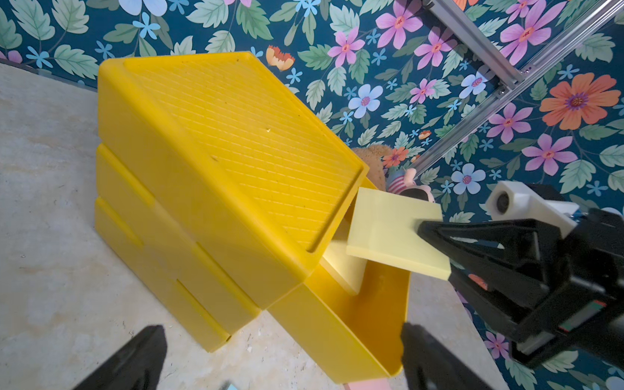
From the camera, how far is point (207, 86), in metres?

approximately 0.216 metres

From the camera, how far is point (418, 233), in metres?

approximately 0.198 metres

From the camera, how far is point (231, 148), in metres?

approximately 0.191 metres

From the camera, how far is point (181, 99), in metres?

approximately 0.188 metres

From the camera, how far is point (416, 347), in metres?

approximately 0.089 metres

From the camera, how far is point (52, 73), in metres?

approximately 0.391 metres

